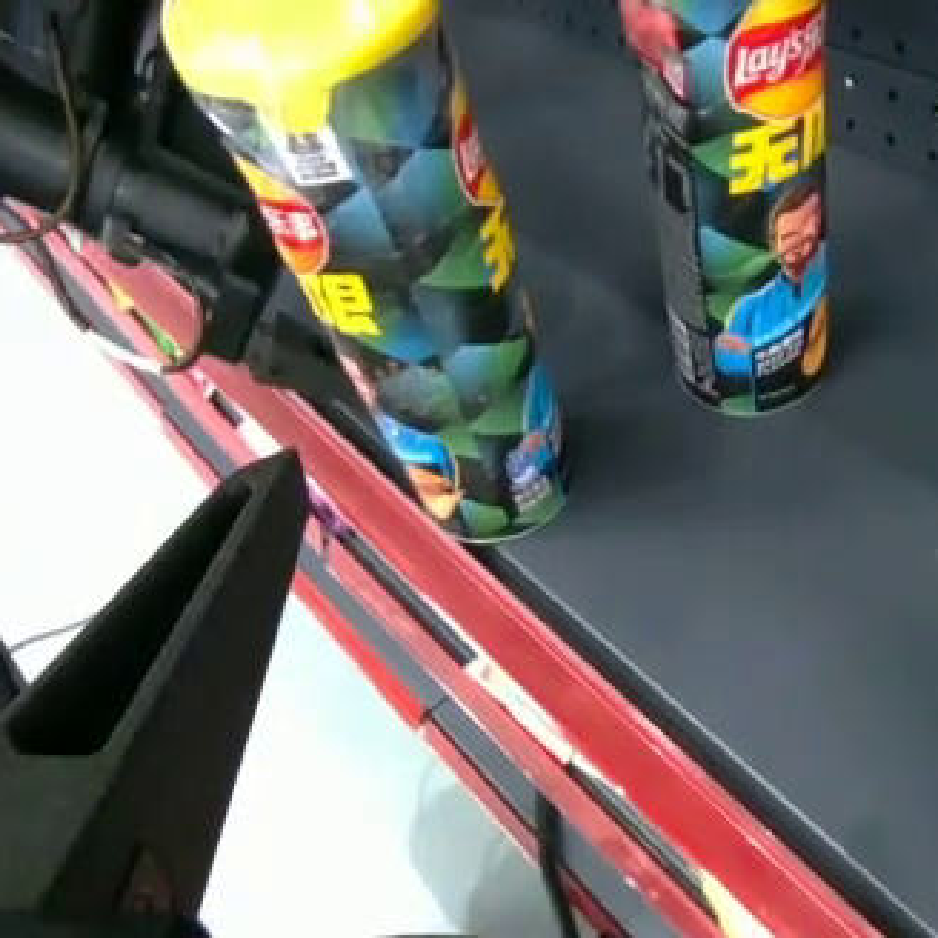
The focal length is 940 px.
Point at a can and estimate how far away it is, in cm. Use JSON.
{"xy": [727, 52], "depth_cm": 26.0}
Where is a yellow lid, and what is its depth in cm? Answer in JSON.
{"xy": [264, 52], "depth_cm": 20.7}
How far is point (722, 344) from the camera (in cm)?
36.0
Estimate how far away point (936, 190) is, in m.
0.457
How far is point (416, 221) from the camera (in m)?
0.248
